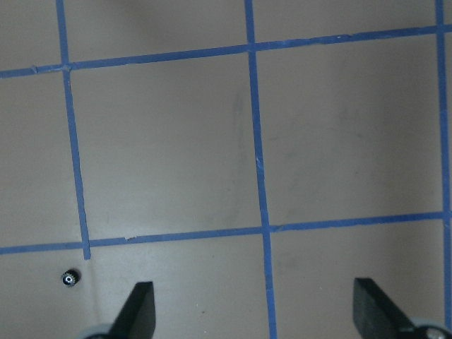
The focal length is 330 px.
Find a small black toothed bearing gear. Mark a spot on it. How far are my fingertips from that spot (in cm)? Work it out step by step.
Where the fingertips would meet: pixel (251, 287), depth ≈ 16.0 cm
Small black toothed bearing gear: pixel (71, 277), depth ≈ 44.6 cm
Forward = object depth − fingertip depth = 44.6 − 16.0 = 28.6 cm
Right of the fingertips ≈ -22.4 cm
Down from the fingertips ≈ 8.9 cm
Total distance = √(forward² + right² + down²) = √(28.6² + (-22.4)² + 8.9²) = 37.4 cm
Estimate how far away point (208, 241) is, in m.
0.443
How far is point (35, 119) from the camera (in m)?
0.435
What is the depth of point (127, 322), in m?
0.113
